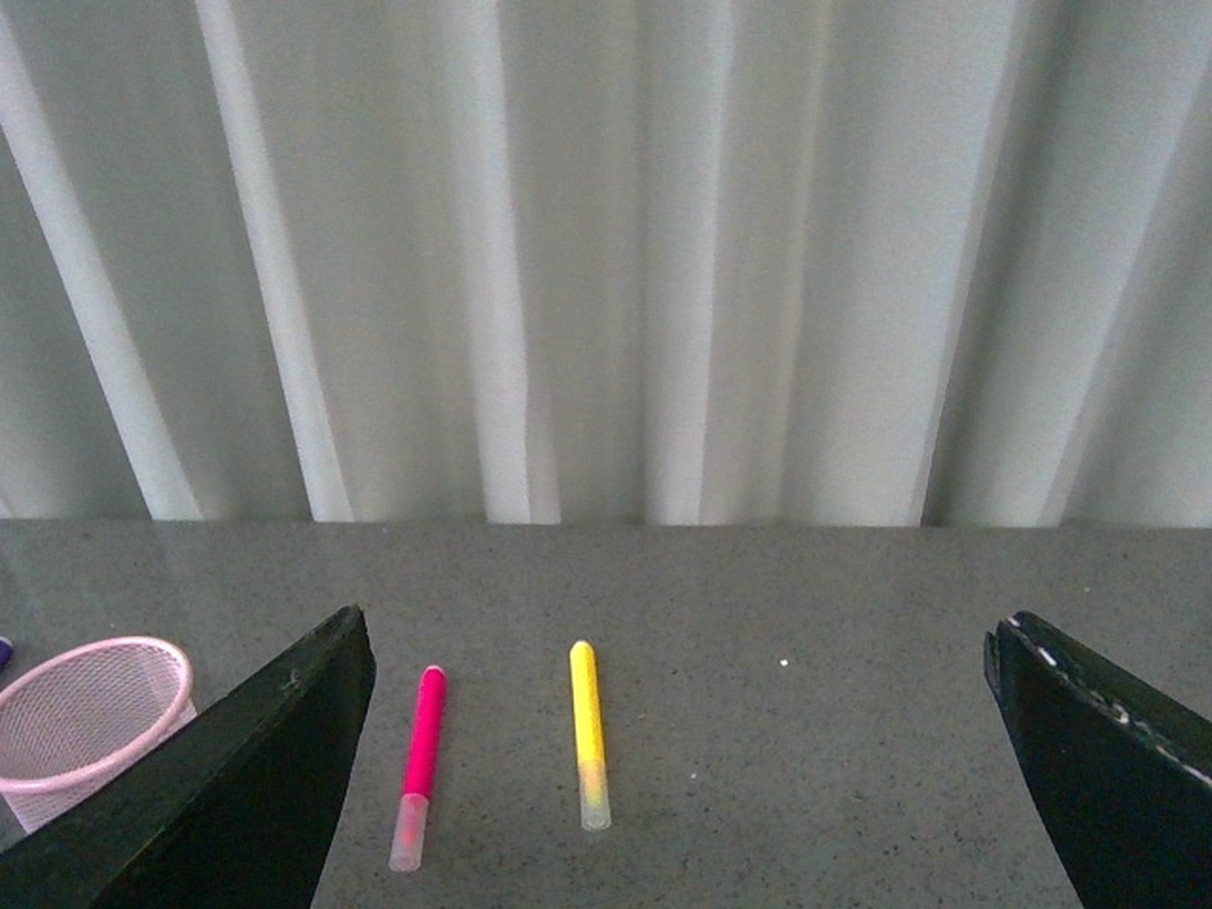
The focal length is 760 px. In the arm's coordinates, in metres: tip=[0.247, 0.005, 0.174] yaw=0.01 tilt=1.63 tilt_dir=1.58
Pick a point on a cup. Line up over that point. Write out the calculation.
Cup: at (86, 718)
Where the gripper would land: below the image
Gap right in the image ≈ -0.285 m
Gap up in the image ≈ 0.205 m
Image right, in the arm's axes = (cos(yaw), sin(yaw)) = (cos(0.01), sin(0.01)) = (1.000, 0.010)
Image up, in the arm's axes = (-sin(yaw), cos(yaw)) = (-0.010, 1.000)
Move = gap right × image right + gap up × image up = -0.285 × (1.000, 0.010) + 0.205 × (-0.010, 1.000) = (-0.287, 0.202) m
Goal = tip + move = (0.247, 0.005) + (-0.287, 0.202) = (-0.040, 0.207) m
Distance to move = √((-0.287)² + 0.202²) = 0.351 m
Lined up before the move (within 0.02 m)? 0.351 ≥ 0.02, so no
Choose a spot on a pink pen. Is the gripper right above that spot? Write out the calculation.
Pink pen: at (419, 762)
Where the gripper would land: below the image
Gap right in the image ≈ -0.121 m
Gap up in the image ≈ 0.218 m
Image right, in the arm's axes = (cos(yaw), sin(yaw)) = (cos(0.01), sin(0.01)) = (1.000, 0.010)
Image up, in the arm's axes = (-sin(yaw), cos(yaw)) = (-0.010, 1.000)
Move = gap right × image right + gap up × image up = -0.121 × (1.000, 0.010) + 0.218 × (-0.010, 1.000) = (-0.123, 0.217) m
Goal = tip + move = (0.247, 0.005) + (-0.123, 0.217) = (0.124, 0.222) m
Distance to move = √((-0.123)² + 0.217²) = 0.249 m
Lined up (within 0.02 m)? 0.249 ≥ 0.02, so no
